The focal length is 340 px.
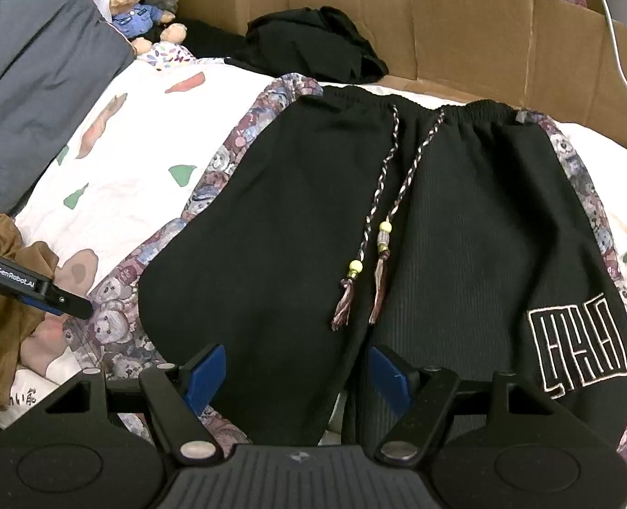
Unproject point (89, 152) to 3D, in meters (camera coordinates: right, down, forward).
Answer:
(-0.429, -0.204, 0.535)

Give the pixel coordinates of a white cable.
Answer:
(617, 52)

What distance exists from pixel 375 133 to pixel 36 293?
39.3cm

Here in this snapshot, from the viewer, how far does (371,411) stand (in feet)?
0.615

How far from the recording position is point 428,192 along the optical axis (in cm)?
30.1

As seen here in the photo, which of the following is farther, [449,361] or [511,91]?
[511,91]

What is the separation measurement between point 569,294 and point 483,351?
0.314 feet

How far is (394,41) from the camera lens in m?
0.541

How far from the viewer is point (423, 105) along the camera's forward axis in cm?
45.5

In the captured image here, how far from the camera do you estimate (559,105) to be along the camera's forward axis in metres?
0.413

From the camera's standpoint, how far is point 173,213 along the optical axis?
387 mm

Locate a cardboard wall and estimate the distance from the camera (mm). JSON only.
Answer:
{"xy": [488, 33], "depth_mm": 411}

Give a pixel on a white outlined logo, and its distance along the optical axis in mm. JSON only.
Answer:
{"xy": [580, 350], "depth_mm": 192}

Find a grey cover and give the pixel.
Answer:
(20, 74)

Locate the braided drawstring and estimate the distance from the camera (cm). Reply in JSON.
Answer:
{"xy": [373, 208], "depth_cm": 32.0}

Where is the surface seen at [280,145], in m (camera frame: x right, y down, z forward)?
(-0.039, -0.132, 0.396)

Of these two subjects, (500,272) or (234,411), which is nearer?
(234,411)

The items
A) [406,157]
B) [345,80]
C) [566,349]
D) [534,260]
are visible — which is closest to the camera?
[566,349]

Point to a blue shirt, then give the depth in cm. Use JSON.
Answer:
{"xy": [139, 10], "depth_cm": 61.3}

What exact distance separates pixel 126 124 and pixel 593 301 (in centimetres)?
70.9

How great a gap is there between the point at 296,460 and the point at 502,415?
0.047 metres

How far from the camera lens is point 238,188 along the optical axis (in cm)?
36.7

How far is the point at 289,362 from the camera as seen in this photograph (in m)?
0.235
